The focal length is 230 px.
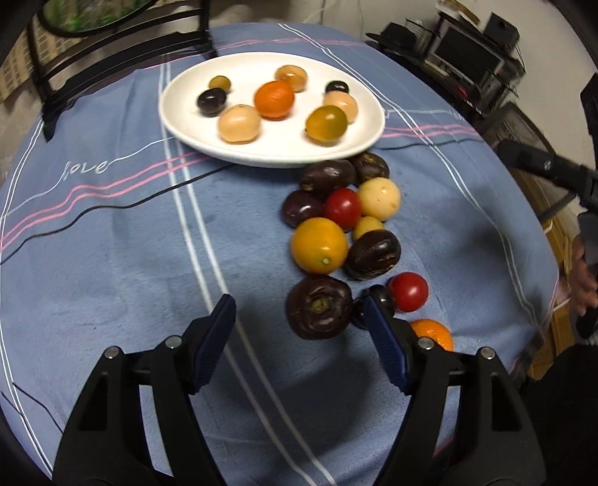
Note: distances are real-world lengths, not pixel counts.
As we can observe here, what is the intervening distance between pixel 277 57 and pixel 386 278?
1.111ft

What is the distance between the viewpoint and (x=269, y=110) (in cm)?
20.8

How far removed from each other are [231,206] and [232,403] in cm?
14.6

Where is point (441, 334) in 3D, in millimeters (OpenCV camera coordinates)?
(92, 63, 118)

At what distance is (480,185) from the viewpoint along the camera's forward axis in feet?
0.819

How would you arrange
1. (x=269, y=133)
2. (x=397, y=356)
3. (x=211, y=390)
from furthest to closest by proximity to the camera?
(x=269, y=133) → (x=211, y=390) → (x=397, y=356)

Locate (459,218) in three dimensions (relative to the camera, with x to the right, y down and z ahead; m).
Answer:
(0.180, -0.020, 0.210)

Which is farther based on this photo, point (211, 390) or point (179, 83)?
point (179, 83)

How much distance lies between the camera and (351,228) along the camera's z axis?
0.574 feet

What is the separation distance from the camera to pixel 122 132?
195 mm

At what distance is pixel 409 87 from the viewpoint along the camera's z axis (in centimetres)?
34.1

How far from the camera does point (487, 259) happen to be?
7.62 inches

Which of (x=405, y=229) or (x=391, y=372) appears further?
(x=405, y=229)

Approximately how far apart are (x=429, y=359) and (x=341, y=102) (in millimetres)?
251

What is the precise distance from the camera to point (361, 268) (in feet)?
0.481

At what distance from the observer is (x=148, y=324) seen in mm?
124

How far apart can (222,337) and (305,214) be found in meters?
0.104
